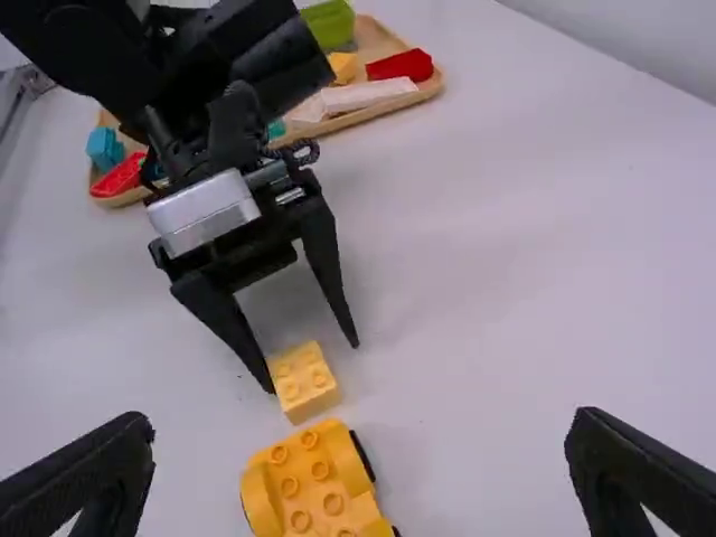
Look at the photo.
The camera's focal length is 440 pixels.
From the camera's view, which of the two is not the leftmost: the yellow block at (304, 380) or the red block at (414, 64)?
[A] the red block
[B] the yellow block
[A] the red block

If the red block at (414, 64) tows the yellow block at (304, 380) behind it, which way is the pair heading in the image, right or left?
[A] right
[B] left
[A] right

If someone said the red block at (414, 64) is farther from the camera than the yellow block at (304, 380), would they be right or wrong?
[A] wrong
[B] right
[B] right

